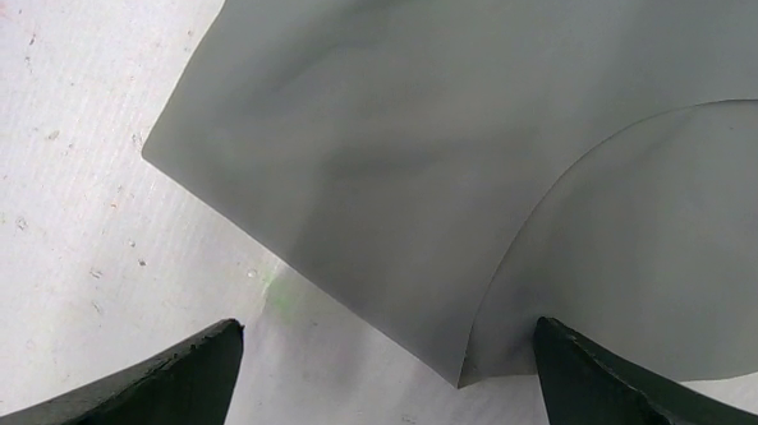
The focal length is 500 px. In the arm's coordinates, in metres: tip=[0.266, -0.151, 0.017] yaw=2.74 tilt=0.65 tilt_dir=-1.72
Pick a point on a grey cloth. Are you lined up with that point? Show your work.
Grey cloth: at (381, 104)
Going straight down, the gripper lands at: (396, 316)
Gap right in the image: about -0.004 m
Gap up in the image: about 0.065 m
Image right, in the arm's axes = (cos(yaw), sin(yaw)) = (cos(2.74), sin(2.74)) = (-0.920, 0.391)
Image up, in the arm's axes = (-sin(yaw), cos(yaw)) = (-0.391, -0.920)
Move = gap right * image right + gap up * image up = -0.004 * (-0.920, 0.391) + 0.065 * (-0.391, -0.920) = (-0.022, -0.061) m
Target = tip + move = (0.266, -0.151) + (-0.022, -0.061) = (0.244, -0.212) m
Length of the move = sqrt((-0.022)^2 + (-0.061)^2) = 0.065 m
Lined up (within 0.02 m)? 0.065 >= 0.02, so no
